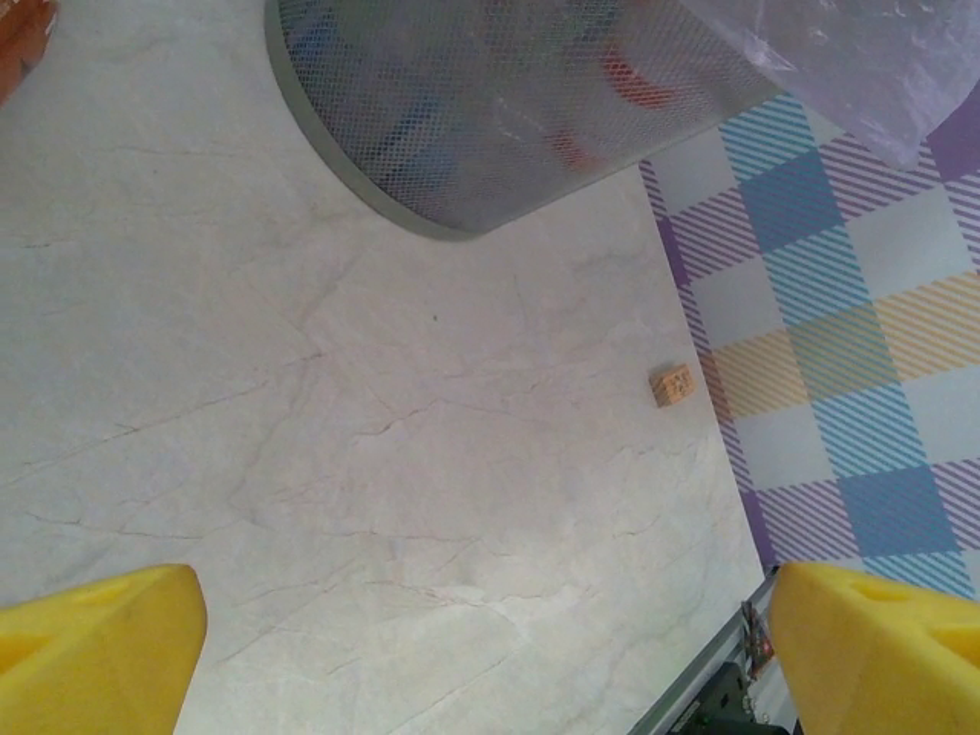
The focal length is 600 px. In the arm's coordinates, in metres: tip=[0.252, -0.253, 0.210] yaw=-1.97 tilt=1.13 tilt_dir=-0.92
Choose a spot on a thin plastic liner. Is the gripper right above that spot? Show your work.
Thin plastic liner: at (885, 68)
Going straight down, the gripper lands at: (94, 635)
Gap right in the picture ~ 0.142 m
Gap up in the picture ~ 0.187 m
Picture right, in the arm's axes = (cos(yaw), sin(yaw)) = (cos(-1.97), sin(-1.97)) = (-0.389, -0.921)
Picture up, in the arm's axes = (-sin(yaw), cos(yaw)) = (0.921, -0.389)
Move = gap right * picture right + gap up * picture up = 0.142 * (-0.389, -0.921) + 0.187 * (0.921, -0.389) = (0.117, -0.204) m
Goal = tip + move = (0.252, -0.253) + (0.117, -0.204) = (0.369, -0.457) m
Distance to move = sqrt(0.117**2 + (-0.204)**2) = 0.235 m
Lined up (within 0.02 m)? 0.235 >= 0.02, so no
